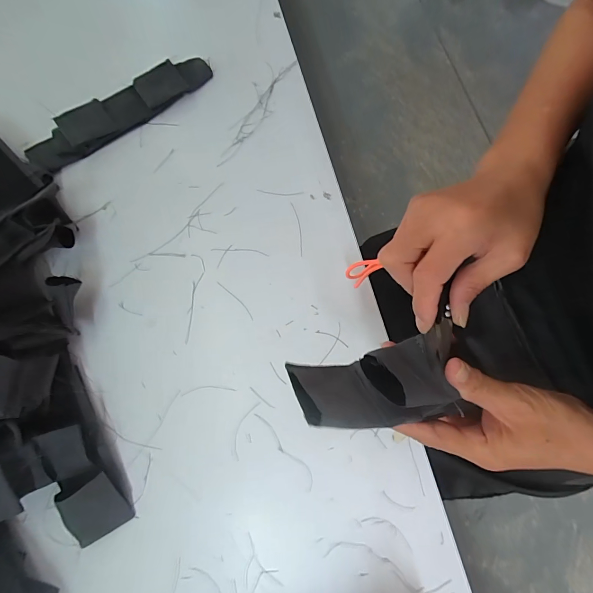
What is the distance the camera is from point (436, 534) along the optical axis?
29.0 centimetres

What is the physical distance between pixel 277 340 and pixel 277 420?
2.94 inches

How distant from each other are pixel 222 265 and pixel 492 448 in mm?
278

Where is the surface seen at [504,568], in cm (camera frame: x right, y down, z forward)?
(58.0, 75.9, 94.5)

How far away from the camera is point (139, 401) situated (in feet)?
1.053

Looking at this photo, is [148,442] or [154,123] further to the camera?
[154,123]

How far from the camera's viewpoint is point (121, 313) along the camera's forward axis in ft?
1.137

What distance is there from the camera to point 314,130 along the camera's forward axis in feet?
1.295

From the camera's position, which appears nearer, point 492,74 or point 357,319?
point 357,319

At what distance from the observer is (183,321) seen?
343 mm

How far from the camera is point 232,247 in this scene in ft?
1.186

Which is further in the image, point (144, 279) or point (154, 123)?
point (154, 123)

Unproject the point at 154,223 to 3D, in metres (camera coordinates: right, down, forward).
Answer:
(-0.156, -0.080, 0.371)

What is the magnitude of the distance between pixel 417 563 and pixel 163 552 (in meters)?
0.218

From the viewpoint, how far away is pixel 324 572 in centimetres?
28.3

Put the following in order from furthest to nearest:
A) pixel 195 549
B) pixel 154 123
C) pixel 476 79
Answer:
1. pixel 476 79
2. pixel 154 123
3. pixel 195 549

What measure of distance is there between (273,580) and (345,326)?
0.224 metres

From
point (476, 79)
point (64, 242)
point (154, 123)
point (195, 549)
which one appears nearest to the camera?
point (195, 549)

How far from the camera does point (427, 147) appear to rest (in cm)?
127.7

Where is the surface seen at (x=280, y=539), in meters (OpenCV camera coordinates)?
(-0.014, 0.209, 0.291)

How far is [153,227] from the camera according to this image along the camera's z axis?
1.216 feet

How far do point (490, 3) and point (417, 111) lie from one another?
1.917ft

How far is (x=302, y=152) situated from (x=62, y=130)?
0.909ft
